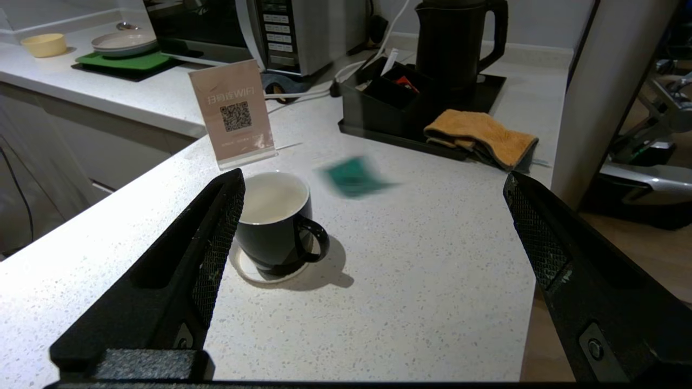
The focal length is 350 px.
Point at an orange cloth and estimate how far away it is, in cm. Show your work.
Pixel: (480, 134)
Endpoints: (435, 119), (532, 155)
Size in the image = √((532 - 435)² + (155 - 119)²) = 103 px
True size ≈ 16.7 cm
Depth = focal length × true size / size in the image = 350 × 16.7 / 103 = 56.7 cm
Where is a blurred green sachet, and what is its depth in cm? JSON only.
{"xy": [354, 175], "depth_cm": 55.2}
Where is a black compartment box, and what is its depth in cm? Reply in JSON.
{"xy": [383, 92], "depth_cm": 63.4}
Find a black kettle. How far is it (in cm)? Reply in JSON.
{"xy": [457, 42], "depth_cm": 64.4}
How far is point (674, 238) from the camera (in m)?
1.439
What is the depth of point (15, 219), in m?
1.300
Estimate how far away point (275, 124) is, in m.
0.687
